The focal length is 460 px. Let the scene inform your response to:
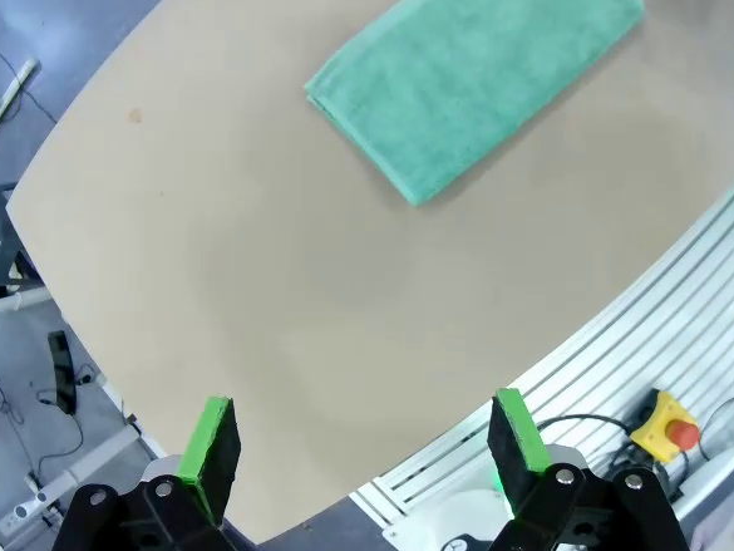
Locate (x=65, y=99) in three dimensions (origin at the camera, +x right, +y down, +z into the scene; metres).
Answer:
(-1.182, -0.695, 1.423)

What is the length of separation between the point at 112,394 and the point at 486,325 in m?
1.568

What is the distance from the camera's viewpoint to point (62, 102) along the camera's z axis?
1426 millimetres

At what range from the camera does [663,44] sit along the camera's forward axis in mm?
379

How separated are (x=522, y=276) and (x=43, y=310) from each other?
73.57 inches

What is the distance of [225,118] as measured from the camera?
17.86 inches

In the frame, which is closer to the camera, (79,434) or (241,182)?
(241,182)

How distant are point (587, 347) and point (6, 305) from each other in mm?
1426

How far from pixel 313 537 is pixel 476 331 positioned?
1.407 metres

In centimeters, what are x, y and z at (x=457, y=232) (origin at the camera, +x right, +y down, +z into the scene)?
(8.8, -4.2, 43.7)

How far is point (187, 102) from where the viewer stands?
45.7 centimetres

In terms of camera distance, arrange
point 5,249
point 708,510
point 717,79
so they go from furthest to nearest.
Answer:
point 5,249 → point 708,510 → point 717,79

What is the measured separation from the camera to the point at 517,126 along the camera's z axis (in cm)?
41.5

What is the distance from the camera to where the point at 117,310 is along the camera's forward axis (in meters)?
0.500

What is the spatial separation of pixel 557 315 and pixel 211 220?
0.375m

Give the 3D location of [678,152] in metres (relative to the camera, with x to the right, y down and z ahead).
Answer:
(0.330, -0.131, 0.393)

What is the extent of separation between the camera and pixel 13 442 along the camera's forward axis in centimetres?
170.5

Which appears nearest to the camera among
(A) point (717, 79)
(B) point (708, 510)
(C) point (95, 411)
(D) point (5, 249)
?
(A) point (717, 79)

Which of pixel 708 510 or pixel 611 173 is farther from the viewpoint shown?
pixel 708 510

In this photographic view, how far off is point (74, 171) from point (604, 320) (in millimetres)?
723

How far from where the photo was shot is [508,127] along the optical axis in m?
0.416

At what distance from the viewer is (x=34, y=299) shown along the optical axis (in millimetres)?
1140
